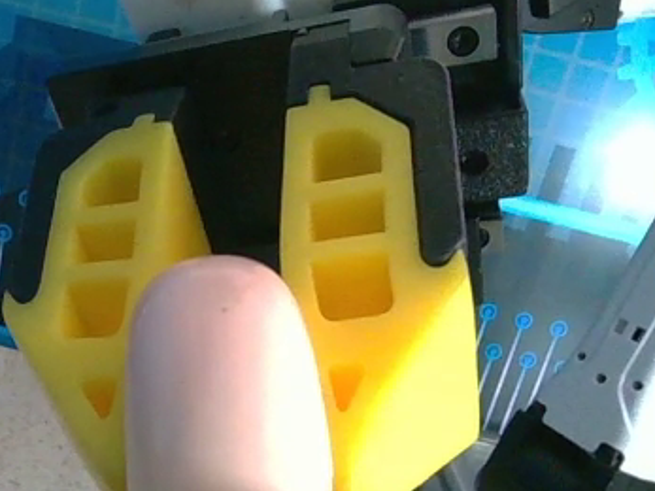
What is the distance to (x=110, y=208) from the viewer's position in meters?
0.114

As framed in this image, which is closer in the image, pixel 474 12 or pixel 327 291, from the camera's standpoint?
pixel 327 291

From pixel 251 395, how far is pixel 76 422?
0.039 m

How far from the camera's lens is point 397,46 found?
124 millimetres

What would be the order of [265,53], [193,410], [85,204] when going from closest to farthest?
[193,410], [85,204], [265,53]

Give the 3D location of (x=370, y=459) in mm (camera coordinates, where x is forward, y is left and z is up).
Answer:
(92, -5, -27)

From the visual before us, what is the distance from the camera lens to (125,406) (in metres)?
0.071

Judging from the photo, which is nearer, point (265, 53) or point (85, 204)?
point (85, 204)

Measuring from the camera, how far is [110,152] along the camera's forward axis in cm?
12.1

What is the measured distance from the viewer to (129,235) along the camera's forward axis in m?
0.114

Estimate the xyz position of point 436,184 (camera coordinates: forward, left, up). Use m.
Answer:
(0.106, -0.015, 0.008)

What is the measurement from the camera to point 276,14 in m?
0.156

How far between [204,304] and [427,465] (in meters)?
0.050

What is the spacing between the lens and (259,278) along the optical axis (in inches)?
2.91

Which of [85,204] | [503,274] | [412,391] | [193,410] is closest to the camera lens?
[193,410]

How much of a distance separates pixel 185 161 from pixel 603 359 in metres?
0.343

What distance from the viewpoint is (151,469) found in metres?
0.066

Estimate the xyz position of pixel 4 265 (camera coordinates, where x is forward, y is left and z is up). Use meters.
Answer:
(0.698, 0.321, -0.019)

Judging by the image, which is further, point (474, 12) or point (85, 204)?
point (474, 12)

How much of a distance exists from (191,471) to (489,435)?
74.9 cm

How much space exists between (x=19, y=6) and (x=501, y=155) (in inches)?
24.37

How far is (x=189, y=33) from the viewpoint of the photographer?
0.159m

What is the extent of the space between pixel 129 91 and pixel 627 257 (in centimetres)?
68.6
